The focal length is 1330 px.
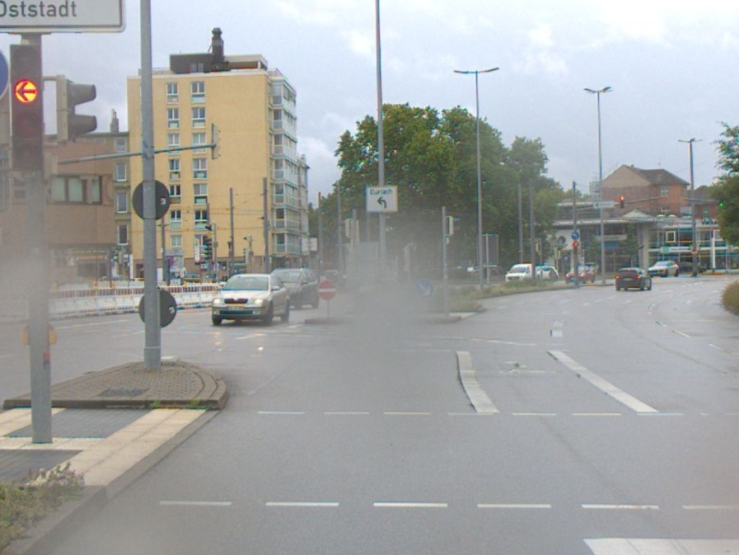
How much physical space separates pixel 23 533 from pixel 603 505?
388cm

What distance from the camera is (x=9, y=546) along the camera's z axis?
6.64 m

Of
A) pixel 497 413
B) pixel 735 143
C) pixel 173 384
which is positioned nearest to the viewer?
pixel 497 413

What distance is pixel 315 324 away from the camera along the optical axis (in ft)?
129

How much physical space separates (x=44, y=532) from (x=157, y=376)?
11.4 m

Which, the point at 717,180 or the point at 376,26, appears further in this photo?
the point at 717,180

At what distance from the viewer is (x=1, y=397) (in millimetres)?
16769

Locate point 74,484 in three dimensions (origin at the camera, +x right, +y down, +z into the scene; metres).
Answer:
(-1.90, 1.27, 8.55)

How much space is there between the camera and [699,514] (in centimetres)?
858

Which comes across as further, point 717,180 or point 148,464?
point 717,180

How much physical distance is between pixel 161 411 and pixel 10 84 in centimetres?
426

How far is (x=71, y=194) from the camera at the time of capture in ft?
209

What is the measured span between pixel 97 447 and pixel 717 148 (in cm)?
4430

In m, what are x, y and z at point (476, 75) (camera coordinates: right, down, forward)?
(6.06, -10.90, 75.29)

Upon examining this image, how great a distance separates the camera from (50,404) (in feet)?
49.4

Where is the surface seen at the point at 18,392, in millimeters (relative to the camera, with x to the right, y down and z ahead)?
(-4562, 1425, 17295)

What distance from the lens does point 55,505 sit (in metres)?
8.43

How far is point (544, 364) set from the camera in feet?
73.1

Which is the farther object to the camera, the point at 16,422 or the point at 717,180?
the point at 717,180

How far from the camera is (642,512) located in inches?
343

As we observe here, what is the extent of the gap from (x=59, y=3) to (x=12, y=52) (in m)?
0.64

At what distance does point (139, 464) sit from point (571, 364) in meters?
12.6

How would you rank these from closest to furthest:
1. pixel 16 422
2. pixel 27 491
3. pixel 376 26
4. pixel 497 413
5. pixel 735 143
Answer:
pixel 27 491 < pixel 16 422 < pixel 497 413 < pixel 376 26 < pixel 735 143
